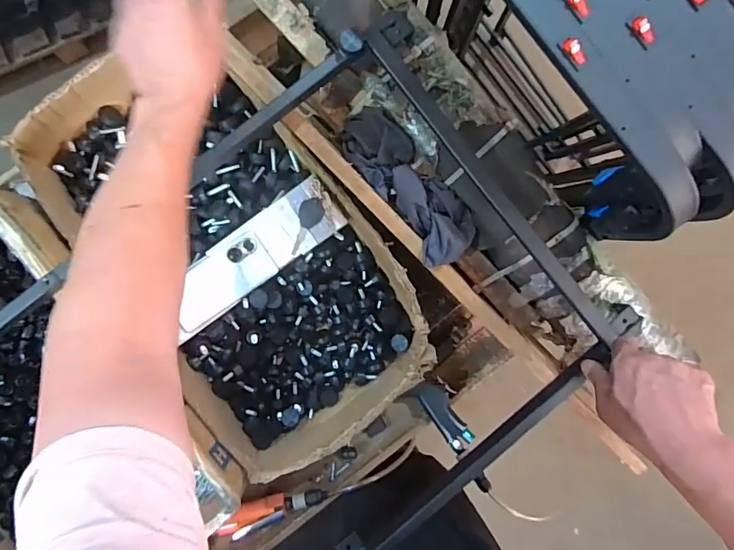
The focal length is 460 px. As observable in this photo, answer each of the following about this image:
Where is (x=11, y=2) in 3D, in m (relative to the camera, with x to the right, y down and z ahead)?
(-0.883, -0.677, 1.115)

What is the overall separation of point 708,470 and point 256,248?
0.562m

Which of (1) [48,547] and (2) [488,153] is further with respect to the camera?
(2) [488,153]

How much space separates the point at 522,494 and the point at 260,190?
1556mm

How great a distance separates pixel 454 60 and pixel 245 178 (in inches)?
13.31

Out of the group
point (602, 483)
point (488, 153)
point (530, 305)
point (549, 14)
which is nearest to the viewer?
point (549, 14)

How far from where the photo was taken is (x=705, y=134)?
0.425 meters

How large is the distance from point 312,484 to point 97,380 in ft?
1.845

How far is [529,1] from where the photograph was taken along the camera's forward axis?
0.401m

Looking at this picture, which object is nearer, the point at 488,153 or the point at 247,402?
the point at 488,153

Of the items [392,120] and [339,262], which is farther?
[339,262]

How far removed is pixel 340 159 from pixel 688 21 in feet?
1.199

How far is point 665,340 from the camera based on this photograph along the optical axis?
2.039 ft

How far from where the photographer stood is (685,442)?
0.435 m

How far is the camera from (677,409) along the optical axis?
0.448 metres

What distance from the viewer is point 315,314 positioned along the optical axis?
0.724m

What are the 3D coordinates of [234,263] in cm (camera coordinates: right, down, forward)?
(-19.2, -1.7, 66.4)

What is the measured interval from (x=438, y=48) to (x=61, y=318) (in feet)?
1.695

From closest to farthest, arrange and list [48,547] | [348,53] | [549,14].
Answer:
[48,547] < [549,14] < [348,53]

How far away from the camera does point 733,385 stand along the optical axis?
65.13 inches

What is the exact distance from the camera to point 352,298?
729 millimetres

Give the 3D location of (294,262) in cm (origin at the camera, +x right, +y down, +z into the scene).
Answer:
(-10.9, -1.9, 68.6)

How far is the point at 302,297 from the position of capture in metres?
0.718
